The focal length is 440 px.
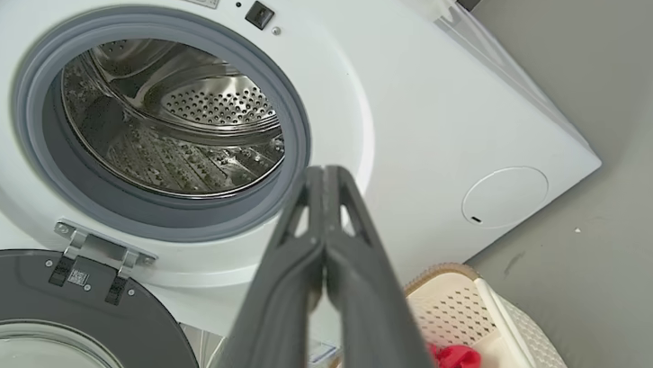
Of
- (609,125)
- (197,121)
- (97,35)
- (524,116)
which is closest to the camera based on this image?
(97,35)

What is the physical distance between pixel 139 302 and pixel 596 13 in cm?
82.5

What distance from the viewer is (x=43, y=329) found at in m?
0.530

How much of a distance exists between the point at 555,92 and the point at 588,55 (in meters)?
0.073

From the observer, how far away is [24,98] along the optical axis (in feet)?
1.557

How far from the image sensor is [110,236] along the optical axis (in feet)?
2.044

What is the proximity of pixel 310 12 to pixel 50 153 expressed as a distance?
0.364m

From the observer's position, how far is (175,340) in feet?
2.030

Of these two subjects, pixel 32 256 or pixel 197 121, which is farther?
pixel 197 121

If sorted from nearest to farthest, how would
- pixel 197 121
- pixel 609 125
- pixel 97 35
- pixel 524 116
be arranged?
pixel 97 35
pixel 524 116
pixel 609 125
pixel 197 121

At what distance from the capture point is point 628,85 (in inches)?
24.18

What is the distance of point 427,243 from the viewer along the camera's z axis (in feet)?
2.097

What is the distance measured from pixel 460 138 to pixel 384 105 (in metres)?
0.104

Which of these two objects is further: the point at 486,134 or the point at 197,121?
the point at 197,121

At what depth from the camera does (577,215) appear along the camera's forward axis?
59.8cm

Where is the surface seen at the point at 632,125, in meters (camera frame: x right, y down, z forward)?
(0.400, -0.077, 0.584)

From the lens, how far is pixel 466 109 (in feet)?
1.605

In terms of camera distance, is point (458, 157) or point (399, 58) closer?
point (399, 58)

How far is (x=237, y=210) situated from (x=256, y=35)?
271 mm

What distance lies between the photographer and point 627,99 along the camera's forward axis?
1.985 ft

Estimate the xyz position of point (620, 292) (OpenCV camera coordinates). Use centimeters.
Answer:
(33.3, 12.4, 52.0)

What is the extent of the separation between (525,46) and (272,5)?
22.91 inches

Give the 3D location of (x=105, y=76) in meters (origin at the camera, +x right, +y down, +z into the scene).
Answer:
(-0.422, -0.204, 0.825)
